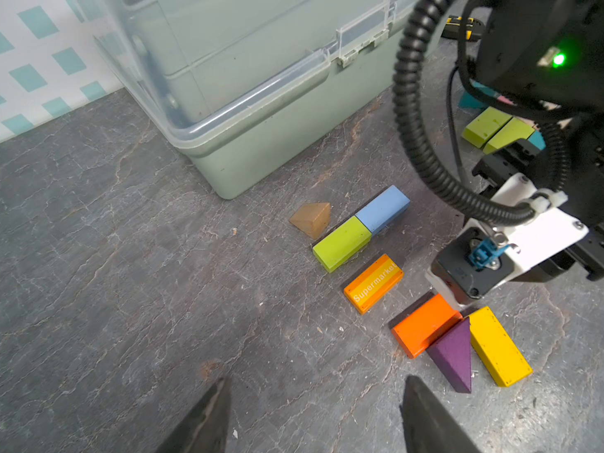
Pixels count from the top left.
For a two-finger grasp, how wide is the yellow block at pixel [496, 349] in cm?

3.2

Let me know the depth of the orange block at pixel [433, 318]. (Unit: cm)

25.9

